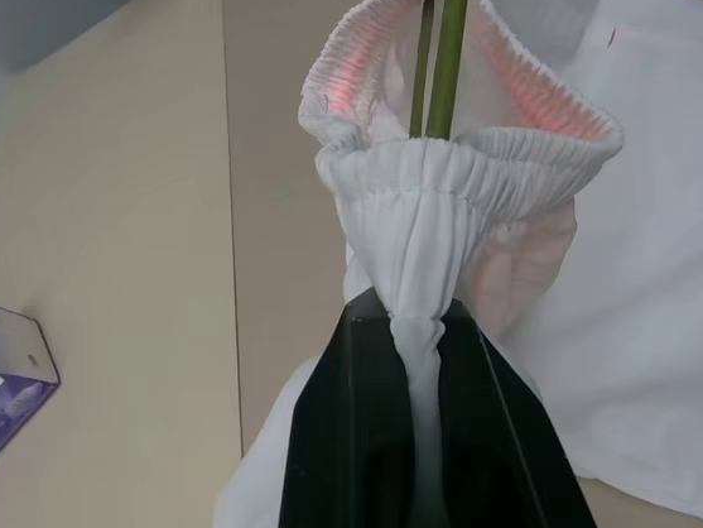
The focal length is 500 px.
Q1. Is it the point at x=345, y=94 or the point at x=607, y=346 that's farther from the camera? Reply in plain English.
A1. That would be the point at x=607, y=346.

Q2. what is distance of the point at x=539, y=99 to the camera
[millimeters] Reply in plain English.
A2. Roughly 112 millimeters from the viewpoint.

Q3. What's the range from the camera to the point at x=393, y=399? [millimeters] Reply in plain English.
A3. About 61 millimeters from the camera.

Q4. What's the range from the camera to the point at x=543, y=353? [millimeters] Reply in plain English.
A4. It's 250 millimeters away.

Q5. At what distance from the camera does the point at x=274, y=302 appear? [millimeters] Reply in plain English.
A5. Depth: 338 millimeters.

Q6. What is the depth value of the point at x=597, y=43? [millimeters] Reply in plain English.
A6. Around 317 millimeters.

